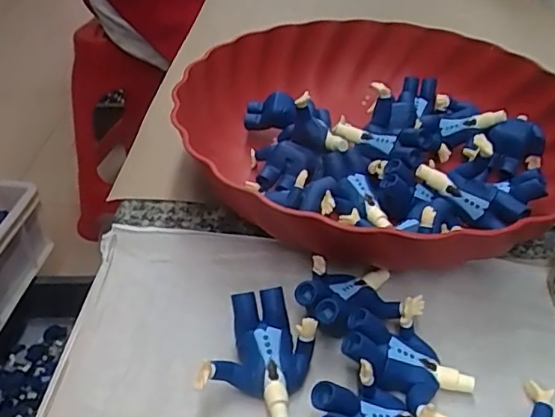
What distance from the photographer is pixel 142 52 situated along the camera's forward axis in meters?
1.057

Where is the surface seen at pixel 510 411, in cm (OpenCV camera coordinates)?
(9.7, 8.4, 23.2)

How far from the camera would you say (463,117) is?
1.180 ft

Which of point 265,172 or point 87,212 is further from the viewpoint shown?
point 87,212

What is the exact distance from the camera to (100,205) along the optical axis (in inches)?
52.02

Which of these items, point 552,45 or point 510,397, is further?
point 552,45

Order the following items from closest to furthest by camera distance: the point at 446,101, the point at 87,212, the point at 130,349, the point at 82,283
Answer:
the point at 130,349 → the point at 446,101 → the point at 82,283 → the point at 87,212

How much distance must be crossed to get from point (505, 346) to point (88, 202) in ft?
3.979

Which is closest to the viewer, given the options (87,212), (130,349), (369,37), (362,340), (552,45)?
(362,340)

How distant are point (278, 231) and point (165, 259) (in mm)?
64

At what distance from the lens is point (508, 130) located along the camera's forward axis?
349 millimetres

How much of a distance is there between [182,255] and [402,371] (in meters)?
0.129

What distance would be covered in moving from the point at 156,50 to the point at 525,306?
888 millimetres

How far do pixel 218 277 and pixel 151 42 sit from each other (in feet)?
2.708

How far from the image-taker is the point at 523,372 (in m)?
0.248

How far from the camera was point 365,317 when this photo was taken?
237mm

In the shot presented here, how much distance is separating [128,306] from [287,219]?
0.294ft

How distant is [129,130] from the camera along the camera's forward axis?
5.157 feet

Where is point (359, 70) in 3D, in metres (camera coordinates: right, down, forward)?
(0.062, -0.103, 0.421)

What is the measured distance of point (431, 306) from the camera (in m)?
0.269

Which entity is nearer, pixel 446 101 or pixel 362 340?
pixel 362 340

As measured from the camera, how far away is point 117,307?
0.273m

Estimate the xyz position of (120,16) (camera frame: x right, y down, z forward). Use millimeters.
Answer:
(-284, -349, 1025)
